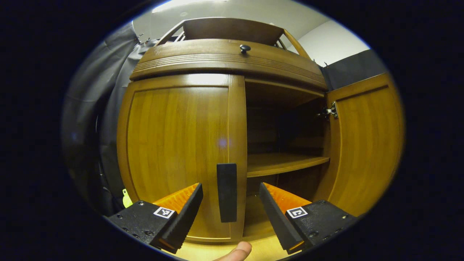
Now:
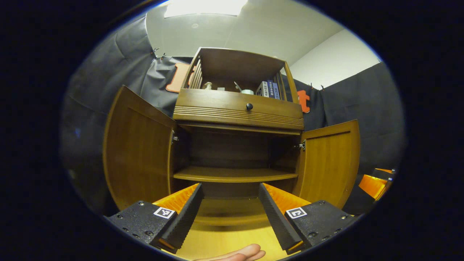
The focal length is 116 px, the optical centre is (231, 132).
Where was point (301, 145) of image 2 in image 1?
[329, 110]
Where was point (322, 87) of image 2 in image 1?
[325, 64]
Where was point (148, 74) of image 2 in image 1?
[129, 57]
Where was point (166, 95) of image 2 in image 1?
hidden
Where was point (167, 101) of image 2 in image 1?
hidden
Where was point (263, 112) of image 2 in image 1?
[268, 58]
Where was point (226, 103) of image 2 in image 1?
[212, 47]
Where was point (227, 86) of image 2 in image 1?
hidden
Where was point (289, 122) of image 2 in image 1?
[308, 76]
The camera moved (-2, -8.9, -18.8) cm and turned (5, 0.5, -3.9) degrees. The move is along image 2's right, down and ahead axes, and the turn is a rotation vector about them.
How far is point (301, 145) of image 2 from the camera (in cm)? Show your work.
Match in image 1: (329, 110)
Lens distortion: too large to triangulate
Estimated depth ≈ 42.4 cm
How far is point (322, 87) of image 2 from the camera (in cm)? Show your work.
Match in image 1: (325, 64)
Lens distortion: too large to triangulate
Estimated depth ≈ 99.0 cm
